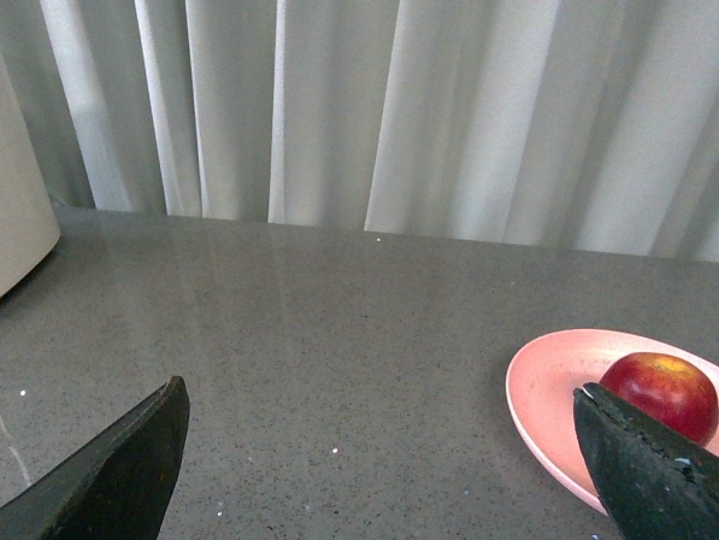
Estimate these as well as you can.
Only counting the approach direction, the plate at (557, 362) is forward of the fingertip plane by 0.292 m.
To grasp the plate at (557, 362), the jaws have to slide right.
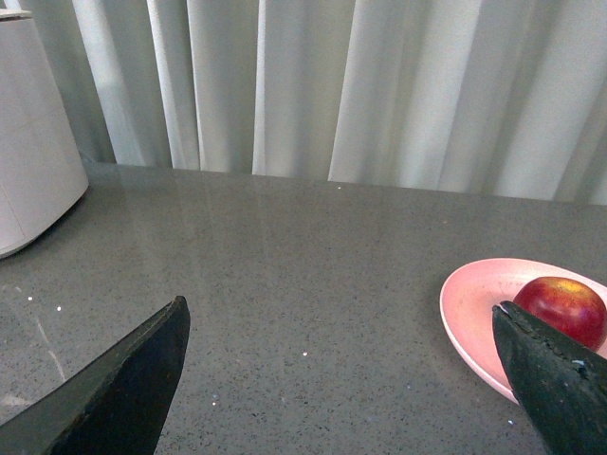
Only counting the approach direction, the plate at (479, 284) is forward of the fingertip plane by 0.291 m.
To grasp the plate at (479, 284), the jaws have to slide right.
